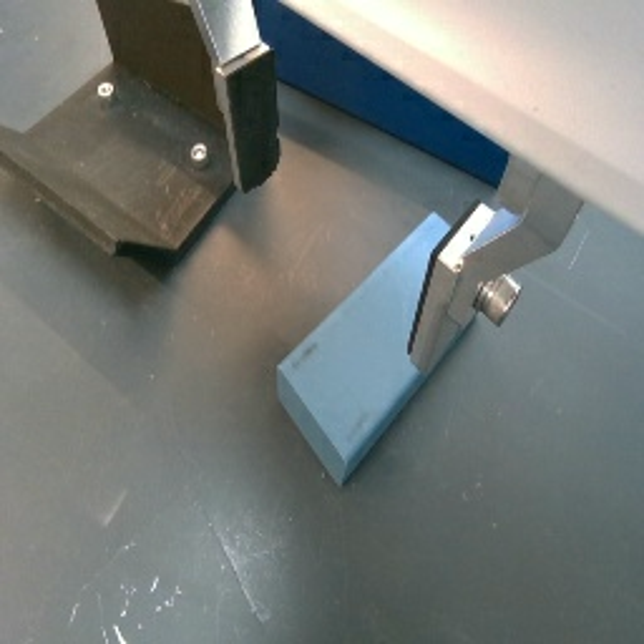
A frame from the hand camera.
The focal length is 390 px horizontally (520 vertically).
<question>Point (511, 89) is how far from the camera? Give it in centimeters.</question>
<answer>Its depth is about 6.3 cm.</answer>
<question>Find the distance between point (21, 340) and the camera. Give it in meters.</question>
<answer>About 0.182 m from the camera.</answer>
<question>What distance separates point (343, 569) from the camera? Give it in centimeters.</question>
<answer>Point (343, 569) sits about 15.0 cm away.</answer>
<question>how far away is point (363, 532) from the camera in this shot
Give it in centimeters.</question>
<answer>That's 15.6 cm.</answer>
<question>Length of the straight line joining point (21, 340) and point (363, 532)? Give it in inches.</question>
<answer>About 6.6 in, straight-line.</answer>
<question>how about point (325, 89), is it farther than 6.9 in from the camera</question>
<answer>yes</answer>
